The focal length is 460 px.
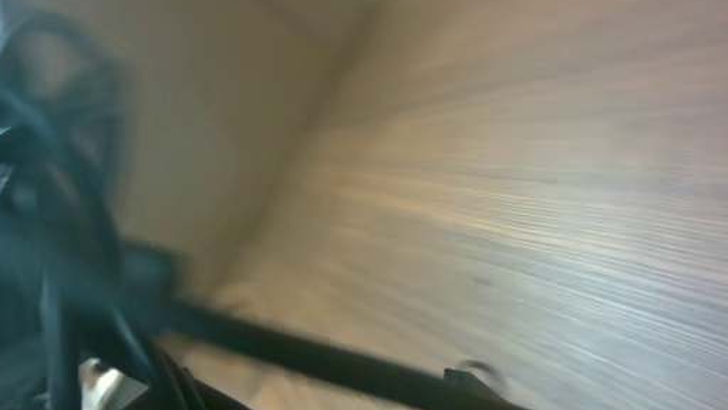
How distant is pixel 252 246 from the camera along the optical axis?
772 millimetres

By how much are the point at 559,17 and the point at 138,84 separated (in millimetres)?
604

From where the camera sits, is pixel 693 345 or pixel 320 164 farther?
pixel 320 164

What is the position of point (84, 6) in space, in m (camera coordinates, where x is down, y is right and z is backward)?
(-0.299, -0.420, -0.666)

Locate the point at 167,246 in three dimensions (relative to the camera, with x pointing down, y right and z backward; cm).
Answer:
(7.2, -33.9, -76.4)

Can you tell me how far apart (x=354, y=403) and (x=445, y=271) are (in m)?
0.136

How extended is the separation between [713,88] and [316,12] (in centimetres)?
66.9

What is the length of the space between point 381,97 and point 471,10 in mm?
151

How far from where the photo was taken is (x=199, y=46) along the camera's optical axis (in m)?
0.744

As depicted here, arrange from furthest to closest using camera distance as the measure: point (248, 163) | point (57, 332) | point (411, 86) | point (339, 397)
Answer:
1. point (248, 163)
2. point (411, 86)
3. point (339, 397)
4. point (57, 332)

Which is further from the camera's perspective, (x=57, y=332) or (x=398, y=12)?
(x=398, y=12)

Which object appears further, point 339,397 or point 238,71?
point 238,71

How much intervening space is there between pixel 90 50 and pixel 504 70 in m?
0.605

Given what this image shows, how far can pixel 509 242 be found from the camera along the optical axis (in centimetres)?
33.7

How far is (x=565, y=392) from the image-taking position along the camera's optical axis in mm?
257

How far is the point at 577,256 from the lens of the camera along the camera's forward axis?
291mm

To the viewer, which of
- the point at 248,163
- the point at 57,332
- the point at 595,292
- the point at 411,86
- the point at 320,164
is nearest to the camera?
the point at 57,332

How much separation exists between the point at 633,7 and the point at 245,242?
2.112 feet

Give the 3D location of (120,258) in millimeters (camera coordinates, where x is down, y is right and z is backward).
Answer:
(13, -60, -108)

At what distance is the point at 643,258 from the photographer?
10.26 inches

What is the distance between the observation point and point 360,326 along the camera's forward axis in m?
0.428

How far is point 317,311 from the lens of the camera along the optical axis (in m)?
0.501

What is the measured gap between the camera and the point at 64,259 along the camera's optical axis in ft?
0.334
